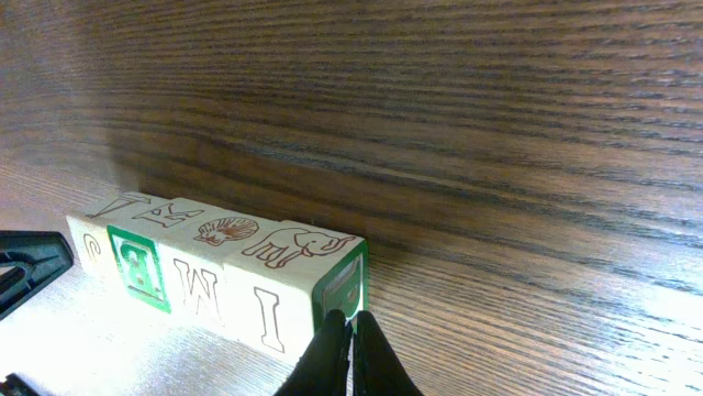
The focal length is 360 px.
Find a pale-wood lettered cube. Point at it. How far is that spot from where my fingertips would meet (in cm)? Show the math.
Where the fingertips would meet: at (347, 327), depth ≈ 9.5 cm
Pale-wood lettered cube: at (89, 220), depth ≈ 13.5 cm
Forward = object depth - fingertip depth = 13.5 - 9.5 = 4.0 cm
Right of the fingertips ≈ -9.8 cm
Down from the fingertips ≈ -2.6 cm
Distance = sqrt(forward^2 + right^2 + down^2) = sqrt(4.0^2 + (-9.8)^2 + (-2.6)^2) = 10.9 cm
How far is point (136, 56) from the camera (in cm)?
13.7
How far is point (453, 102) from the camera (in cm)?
8.5
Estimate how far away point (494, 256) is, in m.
0.09
